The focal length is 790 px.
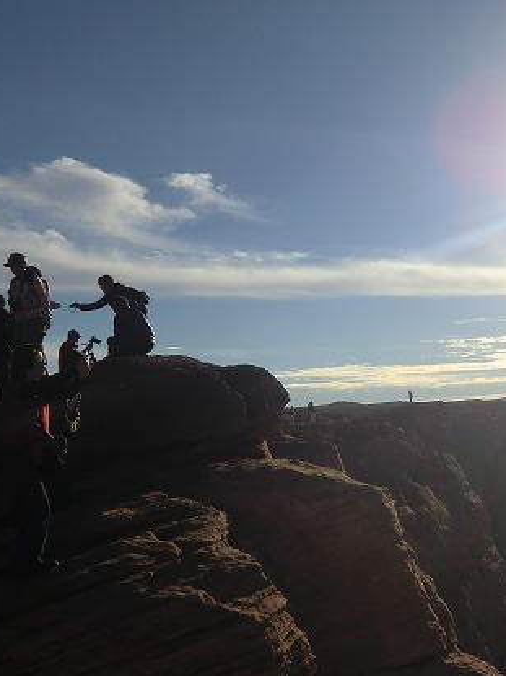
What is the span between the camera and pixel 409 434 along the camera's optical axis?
33.1 meters

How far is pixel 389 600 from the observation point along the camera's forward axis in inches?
549

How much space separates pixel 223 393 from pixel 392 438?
16563 millimetres

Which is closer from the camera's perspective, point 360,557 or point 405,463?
point 360,557

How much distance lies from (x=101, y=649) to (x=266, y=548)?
4045 mm

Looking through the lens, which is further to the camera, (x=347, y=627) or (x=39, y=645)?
(x=347, y=627)

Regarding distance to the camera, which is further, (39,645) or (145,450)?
(145,450)

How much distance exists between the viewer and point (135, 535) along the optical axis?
11.3 meters

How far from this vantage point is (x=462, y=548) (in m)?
25.3

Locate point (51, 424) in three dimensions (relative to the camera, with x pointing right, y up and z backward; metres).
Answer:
(-3.29, -1.40, -13.21)

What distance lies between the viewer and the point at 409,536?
73.5ft

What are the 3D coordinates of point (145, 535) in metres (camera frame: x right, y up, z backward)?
(-1.48, -2.72, -11.25)

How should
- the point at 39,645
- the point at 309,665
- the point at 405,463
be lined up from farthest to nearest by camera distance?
the point at 405,463 > the point at 309,665 > the point at 39,645

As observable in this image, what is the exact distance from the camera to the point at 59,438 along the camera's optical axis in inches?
428

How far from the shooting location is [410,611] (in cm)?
1404

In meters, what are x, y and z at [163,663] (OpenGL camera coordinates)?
(-1.04, -3.82, -9.68)

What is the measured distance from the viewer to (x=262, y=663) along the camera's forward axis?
10.1 metres

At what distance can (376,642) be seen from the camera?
13604mm

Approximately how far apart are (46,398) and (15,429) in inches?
23.8

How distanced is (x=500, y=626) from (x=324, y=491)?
12315 millimetres

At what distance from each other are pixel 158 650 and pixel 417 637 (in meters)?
5.97

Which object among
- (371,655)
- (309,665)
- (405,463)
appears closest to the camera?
(309,665)

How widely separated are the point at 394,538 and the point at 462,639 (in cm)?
760
